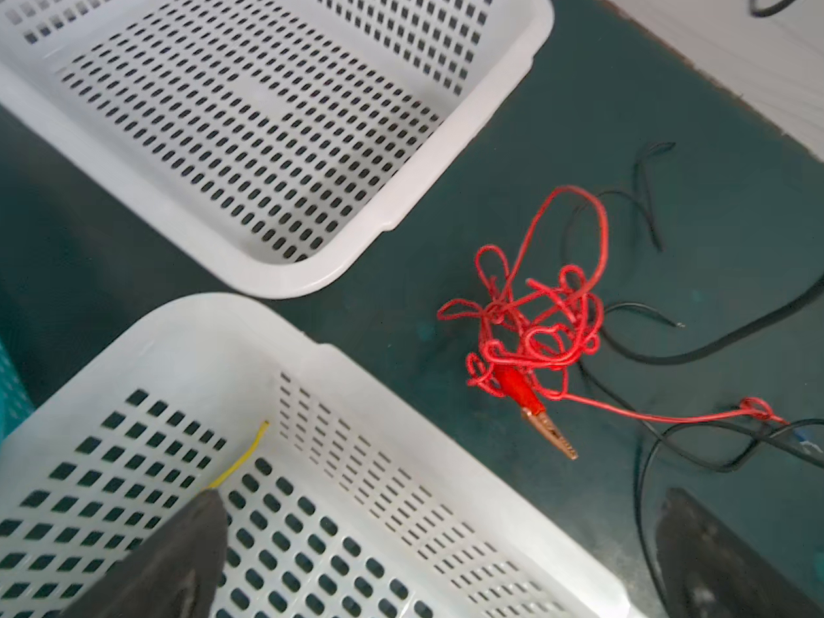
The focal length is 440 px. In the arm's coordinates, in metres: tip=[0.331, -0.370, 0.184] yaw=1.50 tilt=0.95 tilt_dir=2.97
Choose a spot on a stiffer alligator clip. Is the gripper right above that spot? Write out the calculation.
Stiffer alligator clip: pixel (539, 415)
Going straight down, the gripper lands at: (400, 515)
Offset right in the picture ≈ 0.080 m
Offset up in the picture ≈ 0.047 m
Picture right, in the arm's axes = (cos(yaw), sin(yaw)) = (cos(1.50), sin(1.50)) = (0.071, 0.997)
Picture up, in the arm's axes = (-sin(yaw), cos(yaw)) = (-0.997, 0.071)
Move = offset right × picture right + offset up × picture up = 0.080 × (0.071, 0.997) + 0.047 × (-0.997, 0.071) = (-0.041, 0.083) m
Target = tip + move = (0.331, -0.370) + (-0.041, 0.083) = (0.290, -0.287) m
Distance to move = √((-0.041)² + 0.083²) = 0.093 m
Lined up (within 0.02 m)? 0.093 ≥ 0.02, so no
